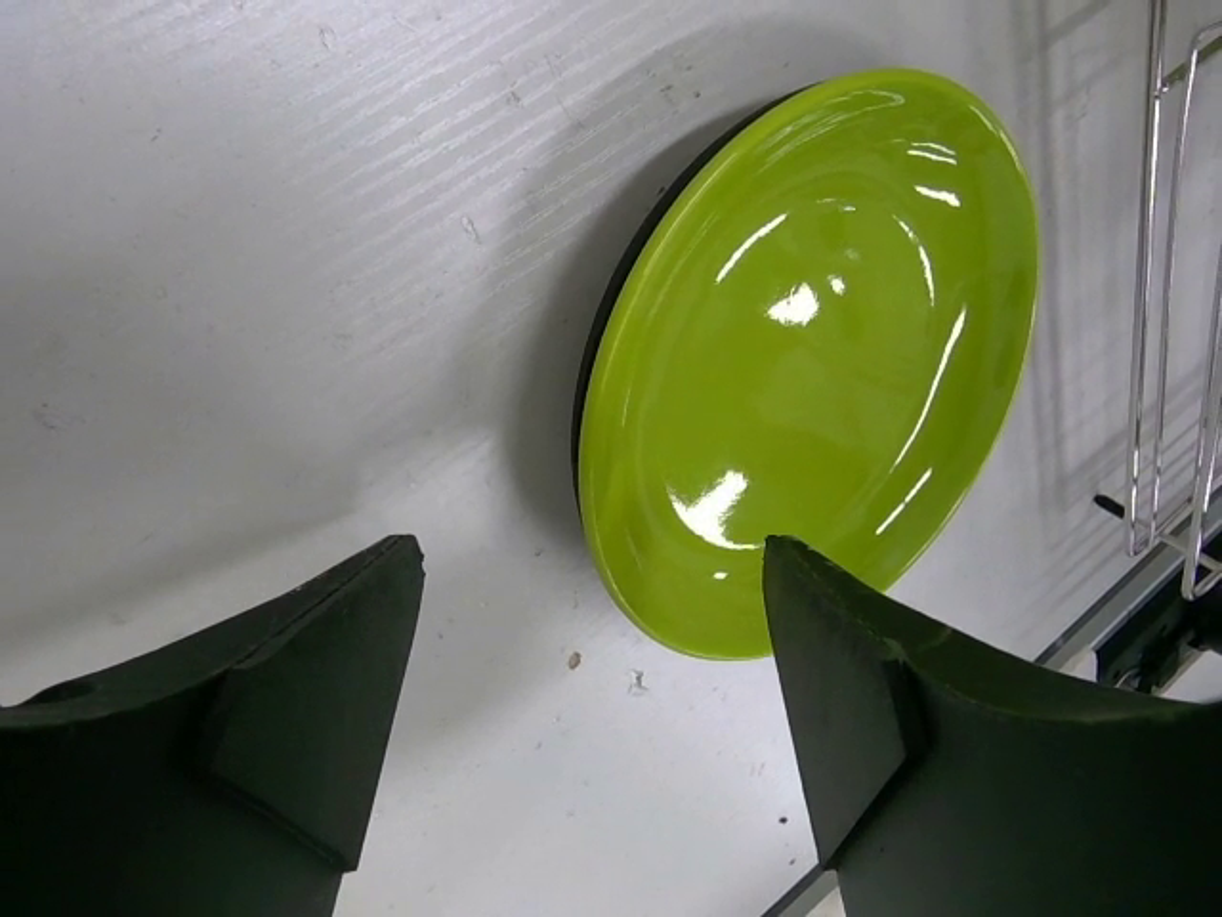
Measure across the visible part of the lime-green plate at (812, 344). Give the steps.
True span ≈ 14.2 cm
Opposite edges: (636, 621), (980, 104)
Apparent span = √((980 - 636)² + (621 - 104)²) = 621 px
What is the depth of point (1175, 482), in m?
0.363
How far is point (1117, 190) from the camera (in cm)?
24.6
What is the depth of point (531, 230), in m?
0.153
